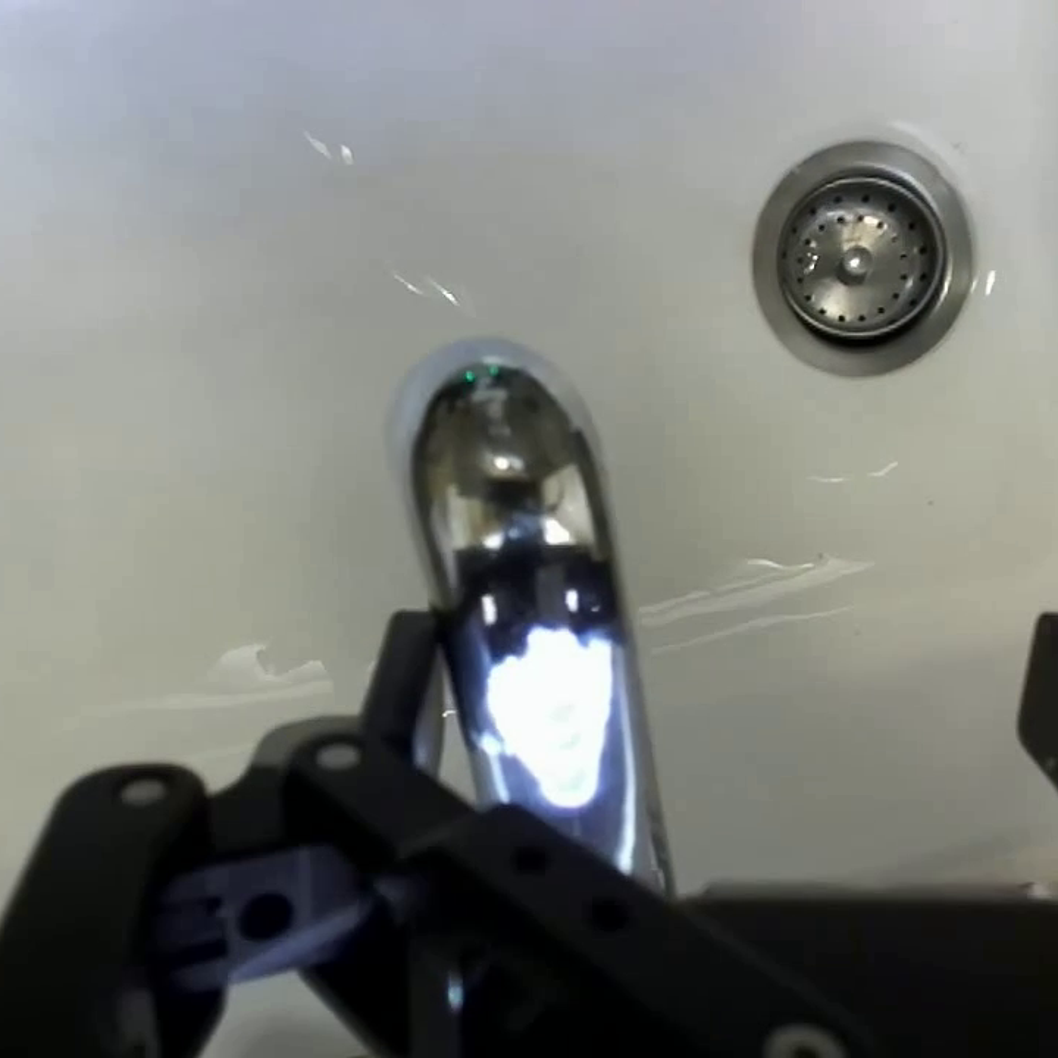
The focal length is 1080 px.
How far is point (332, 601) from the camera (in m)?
0.509
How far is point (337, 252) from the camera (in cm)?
49.1
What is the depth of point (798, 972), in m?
0.087
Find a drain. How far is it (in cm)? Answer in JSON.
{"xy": [864, 240], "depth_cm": 51.9}
